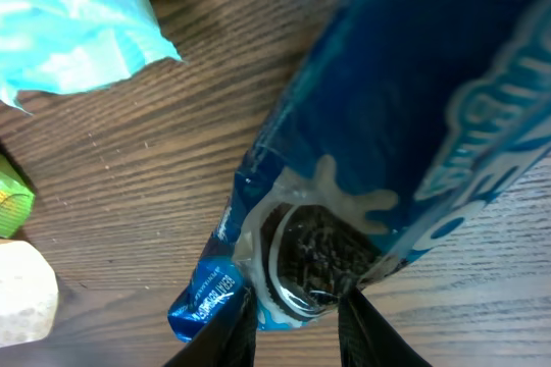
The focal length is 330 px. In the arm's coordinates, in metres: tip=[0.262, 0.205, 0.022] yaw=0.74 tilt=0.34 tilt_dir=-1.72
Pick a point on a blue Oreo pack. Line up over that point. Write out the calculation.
Blue Oreo pack: at (444, 88)
Where the gripper would land: (296, 303)
Error right in the picture ≈ 0.026 m
Error up in the picture ≈ 0.060 m
Picture right, in the arm's axes = (cos(yaw), sin(yaw)) = (cos(0.74), sin(0.74)) = (0.738, 0.674)
Picture up, in the arm's axes = (-sin(yaw), cos(yaw)) = (-0.674, 0.738)
Move = error right · picture right + error up · picture up = 0.026 · (0.738, 0.674) + 0.060 · (-0.674, 0.738) = (-0.021, 0.062) m
Goal = tip + move = (0.262, 0.205) + (-0.021, 0.062) = (0.241, 0.267) m
Distance to move = √((-0.021)² + 0.062²) = 0.065 m
Lined up before the move (within 0.02 m)? 0.065 ≥ 0.02, so no
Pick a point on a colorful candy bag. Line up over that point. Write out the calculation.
Colorful candy bag: at (4, 197)
Where the gripper would land: (296, 303)
Error right in the picture ≈ -0.151 m
Error up in the picture ≈ -0.014 m (measured parallel to the ground, though from here the point appears above the landing spot)
Picture right, in the arm's axes = (cos(yaw), sin(yaw)) = (cos(0.74), sin(0.74)) = (0.738, 0.674)
Picture up, in the arm's axes = (-sin(yaw), cos(yaw)) = (-0.674, 0.738)
Move = error right · picture right + error up · picture up = -0.151 · (0.738, 0.674) + (-0.014) · (-0.674, 0.738) = (-0.102, -0.112) m
Goal = tip + move = (0.262, 0.205) + (-0.102, -0.112) = (0.160, 0.093) m
Distance to move = √((-0.102)² + (-0.112)²) = 0.151 m
Lined up before the move (within 0.02 m)? 0.151 ≥ 0.02, so no
